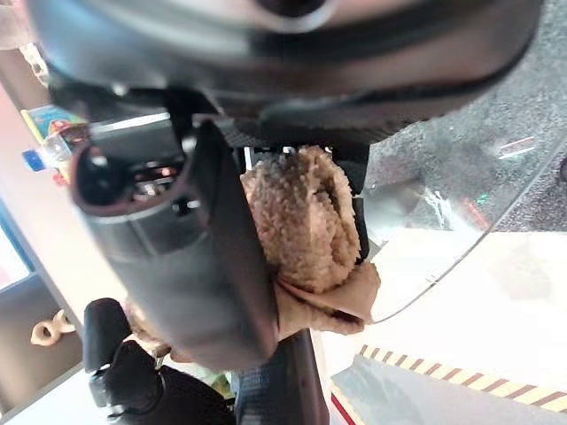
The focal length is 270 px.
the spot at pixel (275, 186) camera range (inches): 3.9
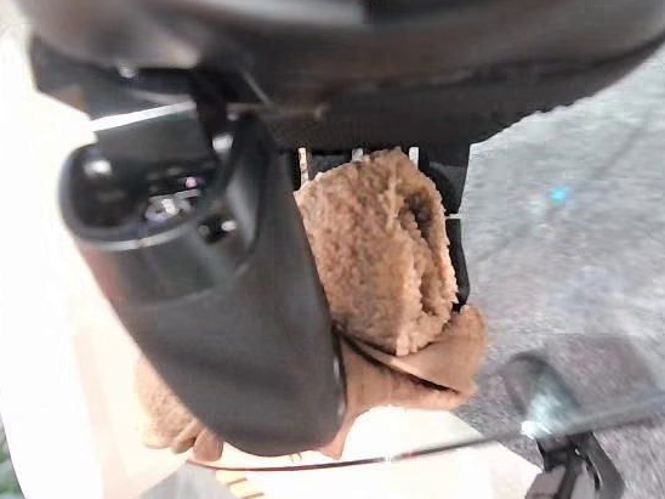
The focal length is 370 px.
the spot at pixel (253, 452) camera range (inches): 3.8
